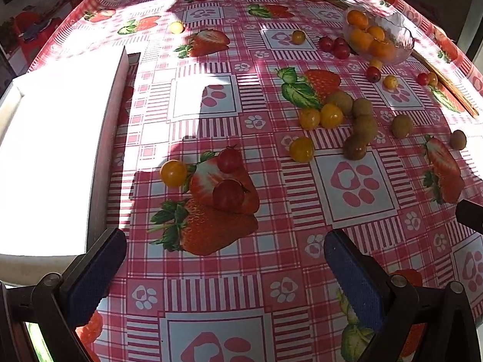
Prompt: To bring the dark tomato at pixel (228, 194) horizontally closer to the small round brownish fruit at pixel (402, 124), is moving it rightward in the image the wrong way?
Response: no

Prompt: After mirroring the image left-to-right, which would appear higher, the dark tomato at pixel (228, 194) or the small round brownish fruit at pixel (402, 124)?
Response: the small round brownish fruit

Prompt: A vertical line starts at the photo's centre and slides sideways. To reach a side edge without ever crossing the small brown round fruit at pixel (355, 149), which way should it slide, right or left?
Response: left

Prompt: Cutting the photo along a vertical line between the dark tomato at pixel (228, 194) and the small round brownish fruit at pixel (402, 124), which half, right or left, would the dark tomato at pixel (228, 194) end up in?
Response: left

